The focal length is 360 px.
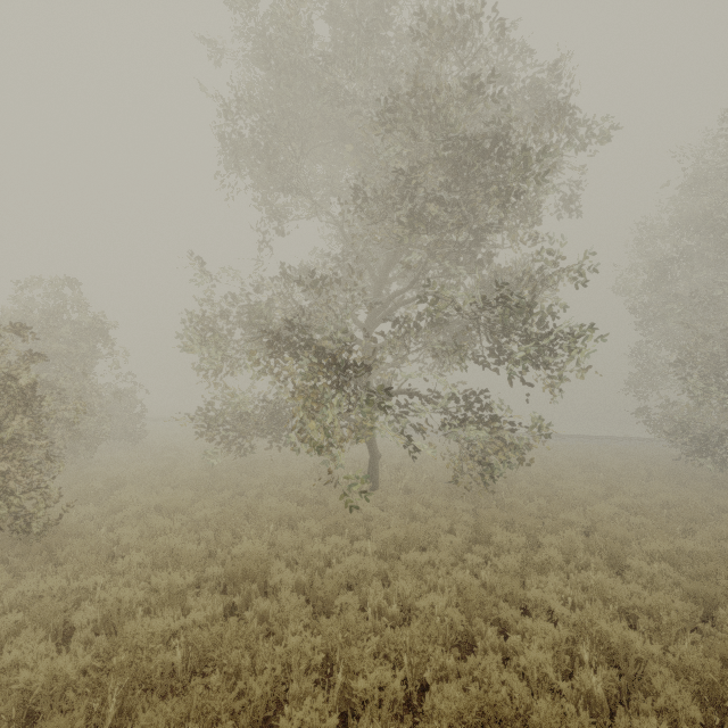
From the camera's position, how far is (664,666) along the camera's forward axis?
180 inches

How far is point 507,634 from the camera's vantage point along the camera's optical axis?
515 centimetres

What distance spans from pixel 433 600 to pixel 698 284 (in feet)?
78.1

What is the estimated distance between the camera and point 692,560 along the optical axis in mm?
7727

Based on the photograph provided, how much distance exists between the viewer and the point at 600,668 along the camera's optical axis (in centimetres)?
437

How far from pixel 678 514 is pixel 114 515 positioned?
16156mm

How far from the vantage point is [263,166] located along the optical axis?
13.1 meters

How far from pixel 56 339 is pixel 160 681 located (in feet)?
42.6

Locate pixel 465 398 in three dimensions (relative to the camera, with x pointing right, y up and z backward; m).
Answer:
(2.98, -1.02, -10.66)

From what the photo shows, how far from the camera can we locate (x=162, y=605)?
5602mm

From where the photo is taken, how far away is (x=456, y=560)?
308 inches

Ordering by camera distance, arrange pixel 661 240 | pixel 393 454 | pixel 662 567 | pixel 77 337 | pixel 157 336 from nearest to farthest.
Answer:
pixel 662 567 → pixel 77 337 → pixel 393 454 → pixel 661 240 → pixel 157 336

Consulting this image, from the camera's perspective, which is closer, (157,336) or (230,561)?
(230,561)

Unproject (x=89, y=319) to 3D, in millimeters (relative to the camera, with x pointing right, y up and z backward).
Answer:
(-9970, 1631, -13211)

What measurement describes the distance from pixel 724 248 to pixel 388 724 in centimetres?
2101

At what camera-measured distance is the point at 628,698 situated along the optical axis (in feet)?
14.9

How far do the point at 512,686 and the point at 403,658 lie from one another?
49.9 inches

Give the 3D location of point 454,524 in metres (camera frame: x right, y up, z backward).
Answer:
(2.32, -4.12, -9.32)

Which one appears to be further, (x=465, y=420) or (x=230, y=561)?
(x=465, y=420)

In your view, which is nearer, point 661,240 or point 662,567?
point 662,567

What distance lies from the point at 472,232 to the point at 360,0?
726 cm

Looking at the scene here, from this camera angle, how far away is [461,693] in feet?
12.7

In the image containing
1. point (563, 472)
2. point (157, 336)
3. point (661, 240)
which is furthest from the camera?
point (157, 336)
